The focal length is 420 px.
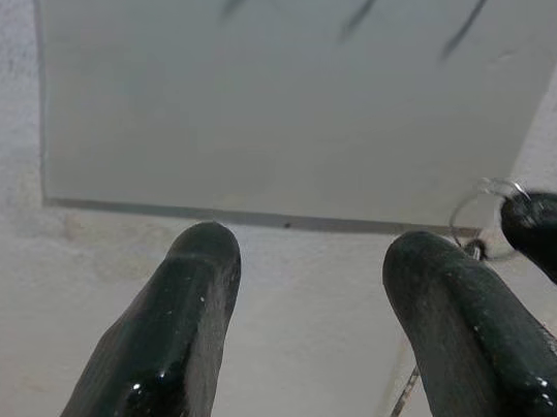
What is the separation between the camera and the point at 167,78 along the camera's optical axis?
203 millimetres

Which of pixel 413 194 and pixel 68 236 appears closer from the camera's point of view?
pixel 68 236

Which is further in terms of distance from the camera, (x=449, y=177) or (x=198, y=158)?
(x=449, y=177)

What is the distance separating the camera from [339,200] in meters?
0.26

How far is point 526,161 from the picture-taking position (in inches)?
10.74

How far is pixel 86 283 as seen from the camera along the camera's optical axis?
24.2cm

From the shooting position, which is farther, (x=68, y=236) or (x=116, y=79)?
(x=68, y=236)

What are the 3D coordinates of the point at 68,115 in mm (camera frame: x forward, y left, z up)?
(201, 100, 45)

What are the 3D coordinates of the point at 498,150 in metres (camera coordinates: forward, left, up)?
(0.264, -0.139, 0.037)

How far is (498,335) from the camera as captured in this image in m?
0.06

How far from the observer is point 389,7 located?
0.21 metres

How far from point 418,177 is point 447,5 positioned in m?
0.10

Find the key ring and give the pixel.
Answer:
(481, 204)

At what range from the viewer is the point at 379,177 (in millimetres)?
253

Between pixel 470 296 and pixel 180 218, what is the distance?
0.19m

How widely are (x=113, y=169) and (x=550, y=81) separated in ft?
0.84

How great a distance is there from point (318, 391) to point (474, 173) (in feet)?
0.65

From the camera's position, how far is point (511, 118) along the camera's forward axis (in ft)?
0.84
